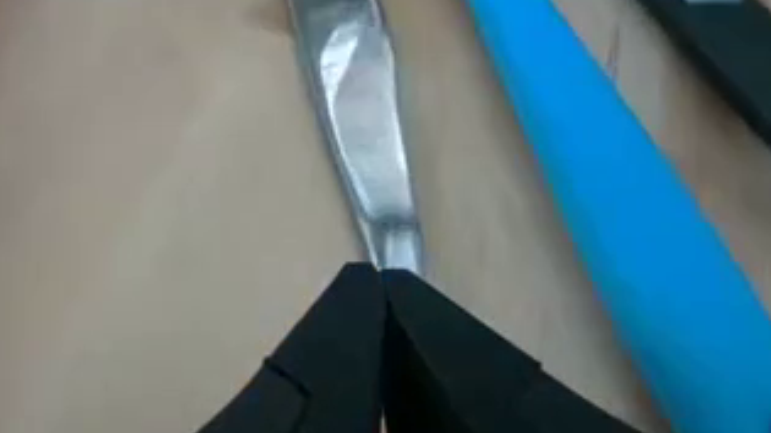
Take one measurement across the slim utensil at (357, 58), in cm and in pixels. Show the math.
Real size ~ 1.8 cm
Edge pixels: (304, 72), (391, 50)
Size in the image = sqrt((391 - 304)**2 + (72 - 50)**2) = 90 px
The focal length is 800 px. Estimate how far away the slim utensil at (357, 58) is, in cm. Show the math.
Depth = focal length * real size / size in the image = 800 * 1.8 / 90 = 16.0 cm
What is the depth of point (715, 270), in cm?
12.2
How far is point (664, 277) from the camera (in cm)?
12.2
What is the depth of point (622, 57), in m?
0.175
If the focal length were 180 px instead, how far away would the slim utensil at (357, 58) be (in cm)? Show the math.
Depth = focal length * real size / size in the image = 180 * 1.8 / 90 = 3.6 cm
